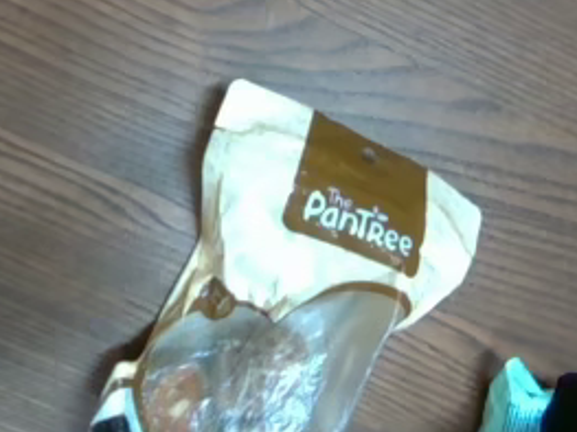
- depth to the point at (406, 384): 406 mm
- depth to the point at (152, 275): 368 mm
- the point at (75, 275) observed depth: 358 mm
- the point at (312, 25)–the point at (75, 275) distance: 183 mm
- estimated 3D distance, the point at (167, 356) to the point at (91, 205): 86 mm
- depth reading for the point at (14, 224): 349 mm
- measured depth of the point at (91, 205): 358 mm
